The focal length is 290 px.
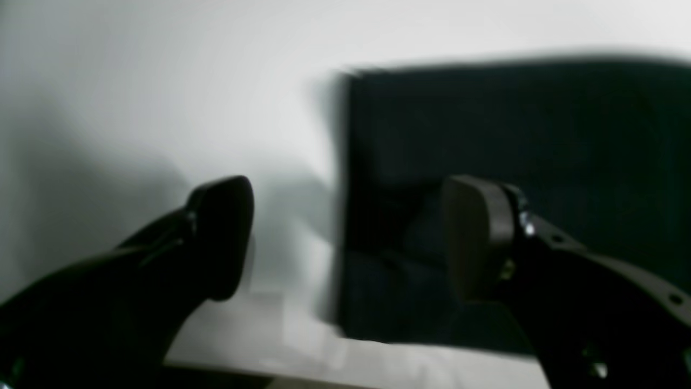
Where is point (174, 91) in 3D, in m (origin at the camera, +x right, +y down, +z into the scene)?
(-0.142, -0.085, 0.234)

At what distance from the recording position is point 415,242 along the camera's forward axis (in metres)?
0.203

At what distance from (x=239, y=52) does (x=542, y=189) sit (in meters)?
0.240

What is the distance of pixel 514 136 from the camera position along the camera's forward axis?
0.195 metres

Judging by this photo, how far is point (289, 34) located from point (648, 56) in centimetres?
24.1

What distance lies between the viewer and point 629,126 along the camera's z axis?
0.182 m

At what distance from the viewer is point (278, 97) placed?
0.226 metres

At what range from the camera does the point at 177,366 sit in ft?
0.770

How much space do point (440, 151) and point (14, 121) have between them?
1.161 feet

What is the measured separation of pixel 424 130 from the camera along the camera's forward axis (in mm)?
208

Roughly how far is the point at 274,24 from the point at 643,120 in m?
0.260

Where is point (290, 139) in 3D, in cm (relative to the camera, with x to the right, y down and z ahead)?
(-4.7, -4.5, 22.7)

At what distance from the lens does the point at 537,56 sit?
19.5 cm

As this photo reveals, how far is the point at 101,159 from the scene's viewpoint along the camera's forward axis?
0.241m

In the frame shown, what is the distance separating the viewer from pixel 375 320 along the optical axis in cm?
20.5

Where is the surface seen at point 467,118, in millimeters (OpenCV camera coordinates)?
(80, -55, 202)

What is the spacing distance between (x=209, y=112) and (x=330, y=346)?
20.1 centimetres

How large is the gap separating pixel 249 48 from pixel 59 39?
174 millimetres
